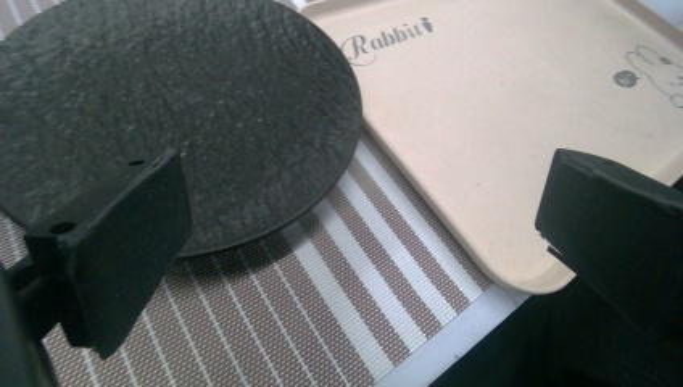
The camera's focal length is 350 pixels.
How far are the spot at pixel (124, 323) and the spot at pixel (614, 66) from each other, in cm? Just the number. 42.4
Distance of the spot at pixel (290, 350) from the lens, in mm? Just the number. 163
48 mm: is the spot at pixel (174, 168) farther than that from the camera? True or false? True
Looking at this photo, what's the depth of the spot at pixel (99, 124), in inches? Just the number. 7.6
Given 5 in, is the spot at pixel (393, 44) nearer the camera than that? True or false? False
